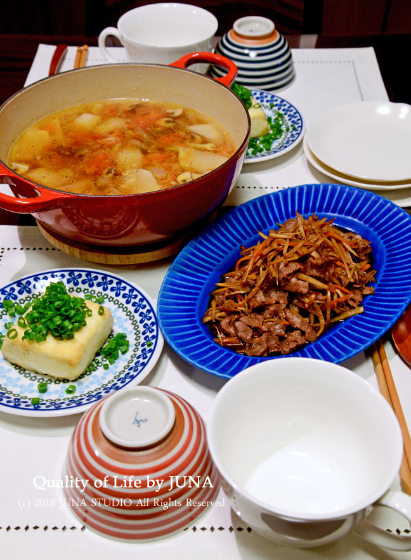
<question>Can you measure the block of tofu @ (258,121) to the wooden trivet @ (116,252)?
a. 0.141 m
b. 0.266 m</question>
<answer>b</answer>
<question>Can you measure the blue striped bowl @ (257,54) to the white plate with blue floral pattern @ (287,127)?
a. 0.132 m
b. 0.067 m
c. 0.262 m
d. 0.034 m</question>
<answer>a</answer>
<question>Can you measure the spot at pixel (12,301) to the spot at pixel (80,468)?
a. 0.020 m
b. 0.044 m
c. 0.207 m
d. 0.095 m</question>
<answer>c</answer>
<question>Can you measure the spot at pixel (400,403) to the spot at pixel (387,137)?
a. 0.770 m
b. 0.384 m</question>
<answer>b</answer>
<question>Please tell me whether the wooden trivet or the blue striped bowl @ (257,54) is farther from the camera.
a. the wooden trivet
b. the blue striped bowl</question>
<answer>b</answer>
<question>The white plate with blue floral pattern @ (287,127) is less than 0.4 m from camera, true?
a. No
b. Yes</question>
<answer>a</answer>
